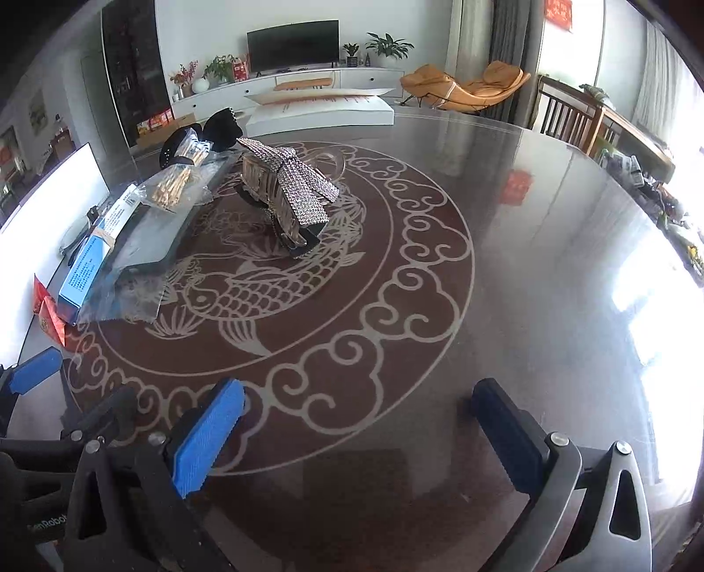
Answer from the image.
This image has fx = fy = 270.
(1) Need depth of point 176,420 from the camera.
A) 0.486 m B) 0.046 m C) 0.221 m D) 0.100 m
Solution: D
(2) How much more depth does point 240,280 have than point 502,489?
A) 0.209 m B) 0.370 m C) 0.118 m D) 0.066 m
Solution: D
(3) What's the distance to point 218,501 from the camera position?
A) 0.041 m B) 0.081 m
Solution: B
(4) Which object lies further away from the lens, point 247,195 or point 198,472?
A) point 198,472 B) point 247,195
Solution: B
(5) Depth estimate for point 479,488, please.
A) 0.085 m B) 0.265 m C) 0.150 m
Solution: A
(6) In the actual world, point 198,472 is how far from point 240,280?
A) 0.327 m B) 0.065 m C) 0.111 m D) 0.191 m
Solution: C
